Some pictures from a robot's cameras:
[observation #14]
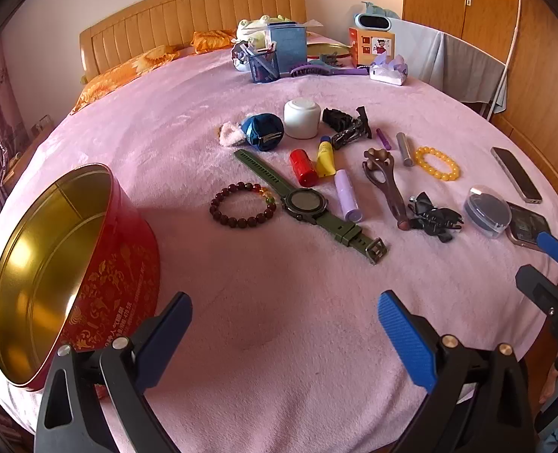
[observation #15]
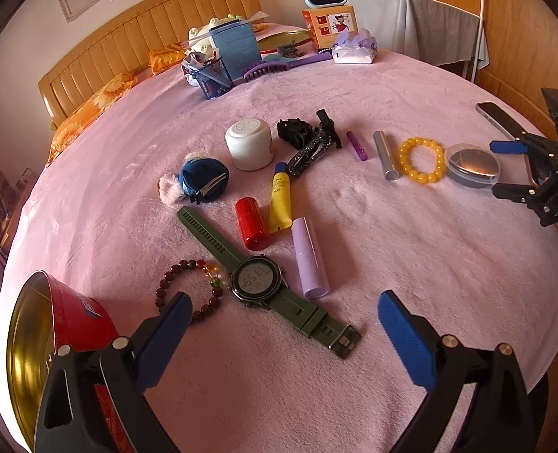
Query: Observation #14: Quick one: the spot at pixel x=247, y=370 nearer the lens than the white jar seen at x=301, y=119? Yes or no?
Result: Yes.
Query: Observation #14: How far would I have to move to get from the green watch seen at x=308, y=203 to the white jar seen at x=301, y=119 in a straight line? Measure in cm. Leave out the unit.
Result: 17
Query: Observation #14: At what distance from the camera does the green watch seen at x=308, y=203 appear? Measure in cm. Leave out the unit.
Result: 25
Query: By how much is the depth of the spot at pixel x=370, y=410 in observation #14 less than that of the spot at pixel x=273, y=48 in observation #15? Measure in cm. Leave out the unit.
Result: 56
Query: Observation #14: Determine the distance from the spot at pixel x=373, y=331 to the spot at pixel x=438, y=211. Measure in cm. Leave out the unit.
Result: 14
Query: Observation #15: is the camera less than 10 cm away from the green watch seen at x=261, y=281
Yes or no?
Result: No.
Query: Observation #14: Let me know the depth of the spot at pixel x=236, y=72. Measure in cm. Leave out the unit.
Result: 64
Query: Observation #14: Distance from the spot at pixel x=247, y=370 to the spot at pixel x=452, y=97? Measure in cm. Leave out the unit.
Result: 142
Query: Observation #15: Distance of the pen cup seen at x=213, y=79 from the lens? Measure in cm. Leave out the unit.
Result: 48
